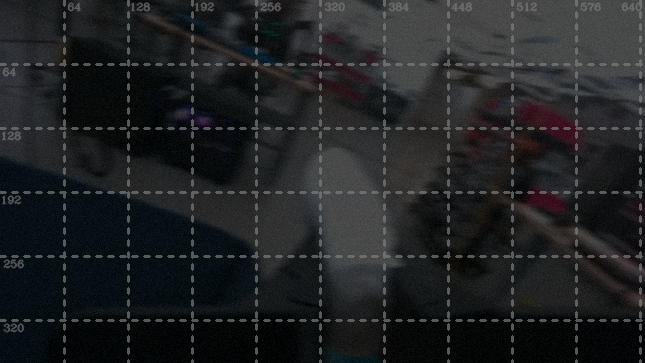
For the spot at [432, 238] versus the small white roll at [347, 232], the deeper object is the spot at [432, 238].
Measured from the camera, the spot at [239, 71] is 2.8 m away.
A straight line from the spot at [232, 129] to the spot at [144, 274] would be 2.1 m long.
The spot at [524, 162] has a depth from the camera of 2.1 m.
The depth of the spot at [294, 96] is 2.7 m.
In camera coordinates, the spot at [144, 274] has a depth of 0.2 m.
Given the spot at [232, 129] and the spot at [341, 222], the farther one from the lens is the spot at [232, 129].
